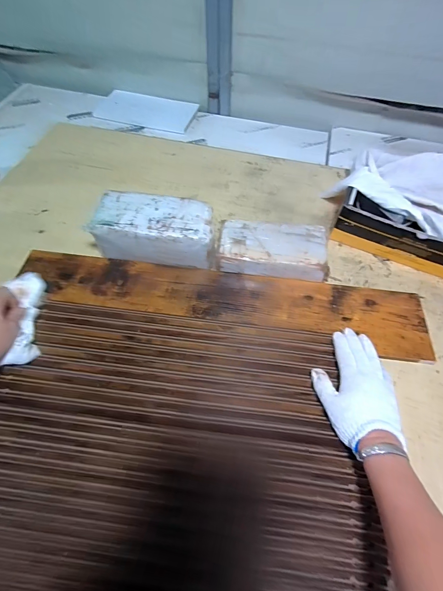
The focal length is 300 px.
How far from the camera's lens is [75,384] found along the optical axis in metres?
0.435

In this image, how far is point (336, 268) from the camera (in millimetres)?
611

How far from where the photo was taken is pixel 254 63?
82.4 cm

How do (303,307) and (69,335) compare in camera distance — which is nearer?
(69,335)

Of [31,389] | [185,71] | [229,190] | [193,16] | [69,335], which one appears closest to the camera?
[31,389]

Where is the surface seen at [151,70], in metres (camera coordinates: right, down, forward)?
(-0.214, -0.692, 0.926)

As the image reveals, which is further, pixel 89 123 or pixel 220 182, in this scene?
pixel 89 123

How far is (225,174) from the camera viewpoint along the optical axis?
2.493 feet

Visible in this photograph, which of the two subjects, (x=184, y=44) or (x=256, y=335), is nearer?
(x=256, y=335)

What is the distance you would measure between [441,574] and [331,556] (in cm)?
14.1

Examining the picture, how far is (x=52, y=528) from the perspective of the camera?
13.68 inches

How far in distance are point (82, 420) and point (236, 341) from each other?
24.3 cm

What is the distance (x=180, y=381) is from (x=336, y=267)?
388 millimetres

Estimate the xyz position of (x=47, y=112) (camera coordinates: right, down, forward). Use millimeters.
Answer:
(-525, -554, 920)

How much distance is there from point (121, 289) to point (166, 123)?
23.37 inches

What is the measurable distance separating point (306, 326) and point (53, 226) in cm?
56.9

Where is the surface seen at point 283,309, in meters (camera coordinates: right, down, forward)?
(0.114, 0.025, 0.542)

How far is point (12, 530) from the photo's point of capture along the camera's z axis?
0.346m

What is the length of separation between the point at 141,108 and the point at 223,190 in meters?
0.439

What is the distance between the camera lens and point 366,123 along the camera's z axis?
90.2 centimetres

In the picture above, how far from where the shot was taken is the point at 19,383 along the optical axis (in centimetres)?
43.5

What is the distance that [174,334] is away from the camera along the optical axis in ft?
1.583

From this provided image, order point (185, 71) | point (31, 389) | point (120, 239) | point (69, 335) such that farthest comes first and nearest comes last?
1. point (185, 71)
2. point (120, 239)
3. point (69, 335)
4. point (31, 389)
